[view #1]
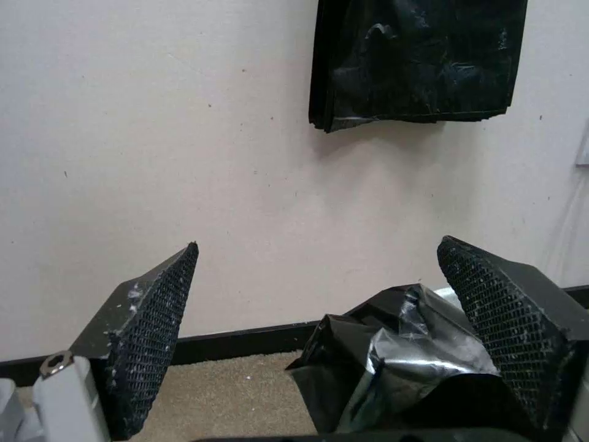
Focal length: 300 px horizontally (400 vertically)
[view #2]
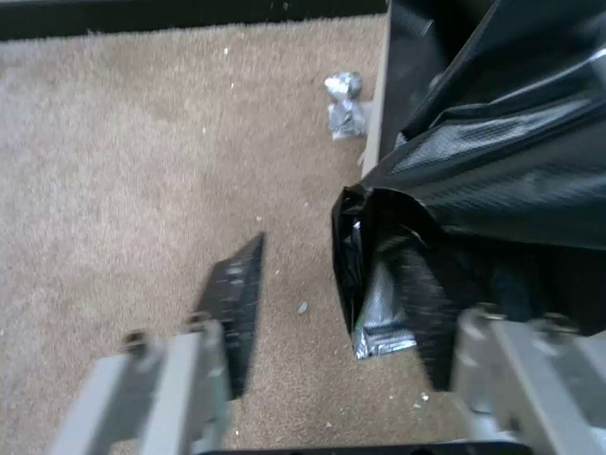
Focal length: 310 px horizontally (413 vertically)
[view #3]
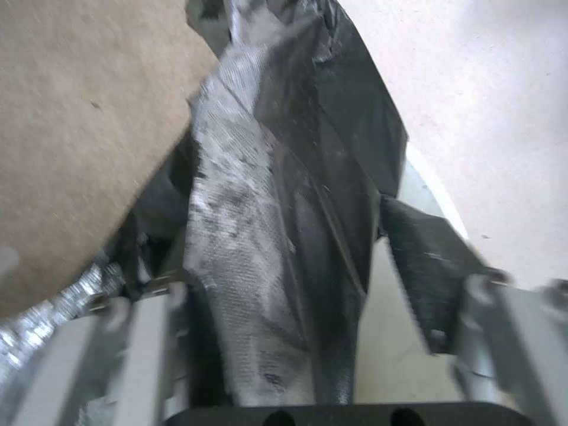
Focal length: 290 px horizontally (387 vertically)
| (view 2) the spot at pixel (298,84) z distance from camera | 0.521 metres |
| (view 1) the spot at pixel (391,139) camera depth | 0.576 metres |
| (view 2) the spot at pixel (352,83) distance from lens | 0.521 metres |
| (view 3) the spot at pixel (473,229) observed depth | 0.509 metres |
